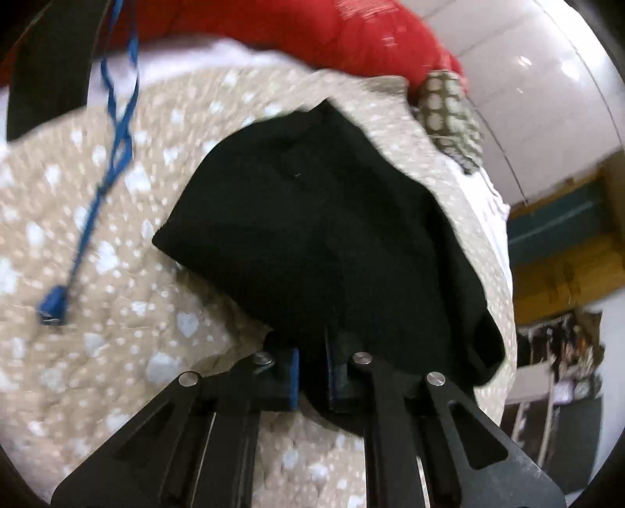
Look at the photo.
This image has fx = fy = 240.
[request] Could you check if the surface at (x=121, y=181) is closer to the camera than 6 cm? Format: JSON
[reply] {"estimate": false}
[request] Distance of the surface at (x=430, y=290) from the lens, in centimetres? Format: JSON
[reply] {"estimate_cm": 20.4}
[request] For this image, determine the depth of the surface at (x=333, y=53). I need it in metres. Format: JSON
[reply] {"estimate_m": 0.254}
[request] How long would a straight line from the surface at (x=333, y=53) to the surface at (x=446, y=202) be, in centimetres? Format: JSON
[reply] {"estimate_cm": 29.9}
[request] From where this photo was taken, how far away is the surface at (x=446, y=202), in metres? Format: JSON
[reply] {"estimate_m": 0.355}
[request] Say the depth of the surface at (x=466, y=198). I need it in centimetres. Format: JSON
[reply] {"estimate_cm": 49.3}
